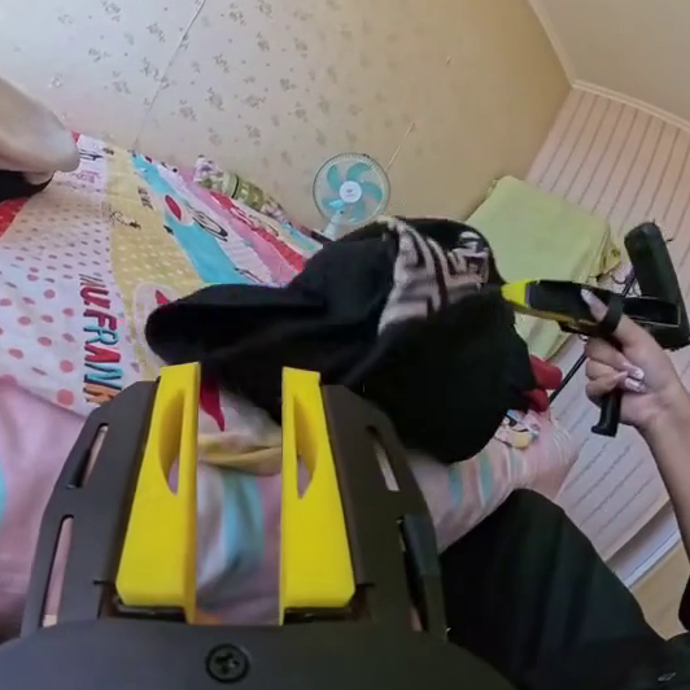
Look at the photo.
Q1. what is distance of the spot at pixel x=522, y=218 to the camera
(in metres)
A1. 2.56 metres

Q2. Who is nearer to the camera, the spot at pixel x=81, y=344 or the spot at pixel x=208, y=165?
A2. the spot at pixel x=81, y=344

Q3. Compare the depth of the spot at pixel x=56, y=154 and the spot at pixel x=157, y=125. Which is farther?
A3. the spot at pixel x=157, y=125

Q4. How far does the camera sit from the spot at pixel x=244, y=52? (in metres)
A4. 1.46 metres

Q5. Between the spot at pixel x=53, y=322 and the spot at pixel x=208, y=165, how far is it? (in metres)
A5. 1.68 metres

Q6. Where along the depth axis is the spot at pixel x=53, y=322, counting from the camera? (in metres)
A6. 0.21 metres

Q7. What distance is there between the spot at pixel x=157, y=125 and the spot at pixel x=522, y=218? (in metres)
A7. 2.46 metres

